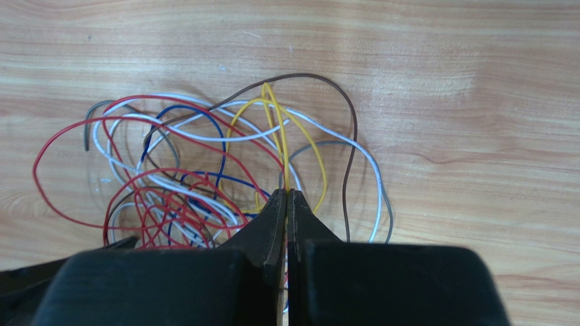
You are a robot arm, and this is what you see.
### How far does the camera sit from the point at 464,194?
about 0.184 meters

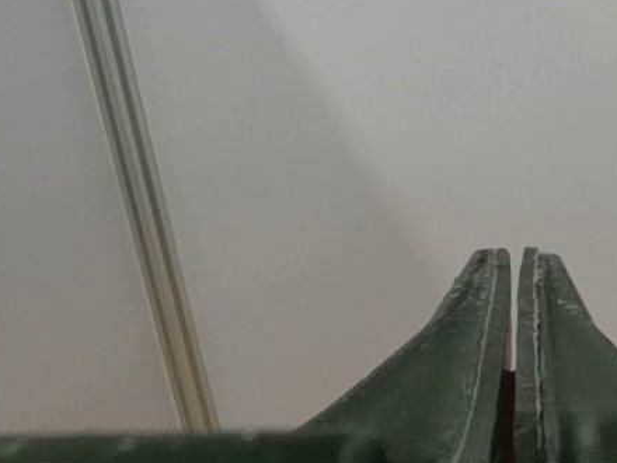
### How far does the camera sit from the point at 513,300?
about 0.121 meters

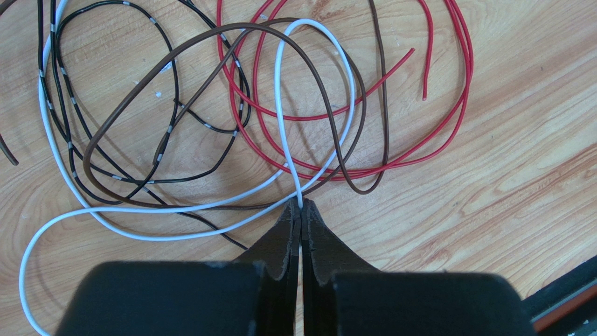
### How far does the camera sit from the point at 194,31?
about 0.135 meters

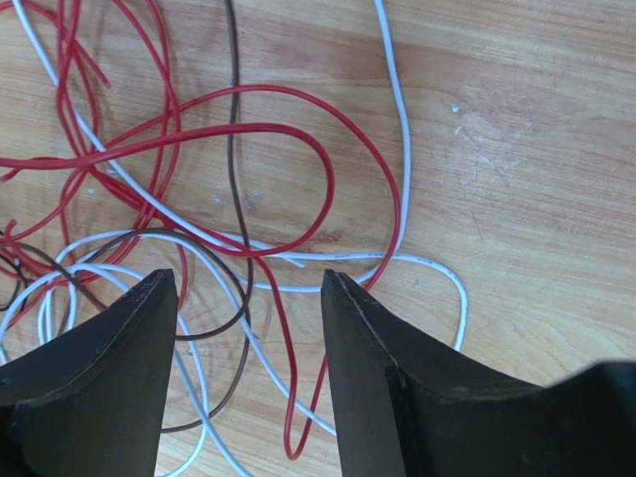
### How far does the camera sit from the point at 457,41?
about 0.158 meters

